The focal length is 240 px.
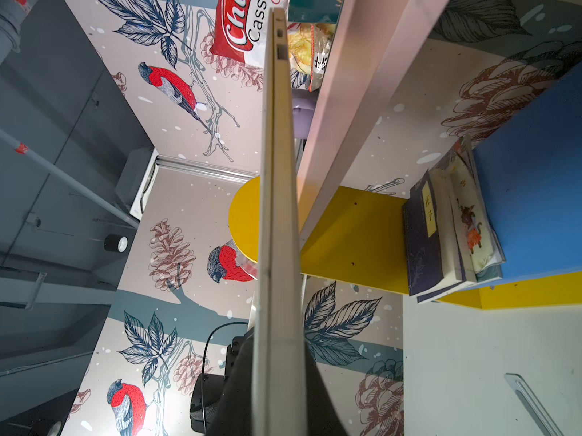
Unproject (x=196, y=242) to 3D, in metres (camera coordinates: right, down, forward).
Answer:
(-0.343, 0.082, 0.863)

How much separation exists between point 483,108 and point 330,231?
16.59 inches

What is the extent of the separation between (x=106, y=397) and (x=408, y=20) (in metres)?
1.01

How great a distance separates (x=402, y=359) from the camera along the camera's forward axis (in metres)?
0.82

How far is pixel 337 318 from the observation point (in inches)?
33.34

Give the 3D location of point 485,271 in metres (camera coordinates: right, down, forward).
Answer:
(0.259, 0.067, 0.351)

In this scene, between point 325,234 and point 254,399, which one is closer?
point 254,399

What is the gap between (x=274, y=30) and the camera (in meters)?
0.12

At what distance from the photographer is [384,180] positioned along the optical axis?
86.4cm

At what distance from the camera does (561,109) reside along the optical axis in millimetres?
299

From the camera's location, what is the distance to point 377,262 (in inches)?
20.35

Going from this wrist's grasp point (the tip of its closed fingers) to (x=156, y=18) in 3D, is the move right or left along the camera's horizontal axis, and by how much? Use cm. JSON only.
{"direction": "left", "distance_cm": 26.5}

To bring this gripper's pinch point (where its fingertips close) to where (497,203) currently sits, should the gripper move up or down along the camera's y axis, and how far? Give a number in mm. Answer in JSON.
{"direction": "up", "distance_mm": 69}

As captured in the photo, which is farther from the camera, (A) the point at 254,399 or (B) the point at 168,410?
(B) the point at 168,410

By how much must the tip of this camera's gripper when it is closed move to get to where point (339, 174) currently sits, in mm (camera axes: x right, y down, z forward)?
(40, -78, 81)

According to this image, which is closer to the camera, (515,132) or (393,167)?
(515,132)

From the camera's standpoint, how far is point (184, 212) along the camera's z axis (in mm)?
888

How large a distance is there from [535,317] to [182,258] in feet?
2.90

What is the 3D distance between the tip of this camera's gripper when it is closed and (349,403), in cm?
85.0

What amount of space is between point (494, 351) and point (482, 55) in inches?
20.31

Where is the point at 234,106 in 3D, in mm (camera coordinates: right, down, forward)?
(-157, -285, 656)

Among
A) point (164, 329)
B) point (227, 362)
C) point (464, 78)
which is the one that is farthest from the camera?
point (164, 329)

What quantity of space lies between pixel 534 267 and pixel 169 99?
2.604ft

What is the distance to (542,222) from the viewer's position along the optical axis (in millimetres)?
298

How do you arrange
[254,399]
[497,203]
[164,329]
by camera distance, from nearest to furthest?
1. [254,399]
2. [497,203]
3. [164,329]

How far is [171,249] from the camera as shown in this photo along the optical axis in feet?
2.78
